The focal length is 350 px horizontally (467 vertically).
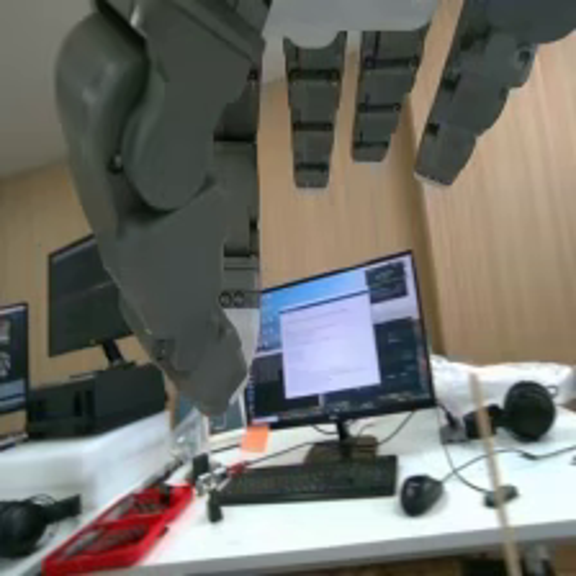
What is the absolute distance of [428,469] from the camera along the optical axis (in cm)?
79.5

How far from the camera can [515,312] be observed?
6.338 ft

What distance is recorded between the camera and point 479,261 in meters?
1.996

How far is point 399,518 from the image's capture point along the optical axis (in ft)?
2.099

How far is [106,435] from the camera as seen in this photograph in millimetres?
1047

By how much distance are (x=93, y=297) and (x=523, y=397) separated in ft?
3.615

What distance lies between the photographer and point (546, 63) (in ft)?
6.346

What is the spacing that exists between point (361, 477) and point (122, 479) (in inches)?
28.32

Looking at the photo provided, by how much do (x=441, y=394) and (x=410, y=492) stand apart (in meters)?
0.367

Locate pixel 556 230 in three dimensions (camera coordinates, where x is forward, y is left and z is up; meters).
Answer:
(1.887, -1.432, 0.231)

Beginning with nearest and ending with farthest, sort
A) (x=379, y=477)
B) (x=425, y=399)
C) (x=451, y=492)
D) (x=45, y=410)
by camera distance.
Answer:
1. (x=451, y=492)
2. (x=379, y=477)
3. (x=425, y=399)
4. (x=45, y=410)

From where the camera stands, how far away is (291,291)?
1080mm

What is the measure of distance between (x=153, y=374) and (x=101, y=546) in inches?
23.95

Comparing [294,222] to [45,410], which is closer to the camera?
[45,410]

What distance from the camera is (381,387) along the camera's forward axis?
37.27 inches

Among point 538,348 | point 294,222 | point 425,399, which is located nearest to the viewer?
point 425,399

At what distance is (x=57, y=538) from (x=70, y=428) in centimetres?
33.3

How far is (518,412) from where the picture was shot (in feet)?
2.745

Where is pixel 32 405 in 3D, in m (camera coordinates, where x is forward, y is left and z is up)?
(1.245, 0.926, -0.318)

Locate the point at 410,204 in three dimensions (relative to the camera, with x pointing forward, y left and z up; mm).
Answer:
(2149, -723, 380)

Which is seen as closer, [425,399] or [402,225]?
[425,399]

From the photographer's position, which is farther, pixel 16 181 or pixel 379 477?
pixel 16 181

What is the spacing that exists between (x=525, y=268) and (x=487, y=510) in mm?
1668
